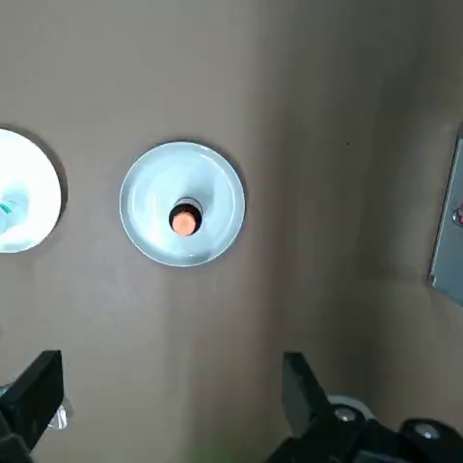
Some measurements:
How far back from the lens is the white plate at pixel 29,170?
That's 54.9 cm.
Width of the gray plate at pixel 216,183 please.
Approximately 18.5 cm.
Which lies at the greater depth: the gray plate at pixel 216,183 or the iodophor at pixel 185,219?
That would be the gray plate.
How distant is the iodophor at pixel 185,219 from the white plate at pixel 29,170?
About 25.7 cm, straight-line.
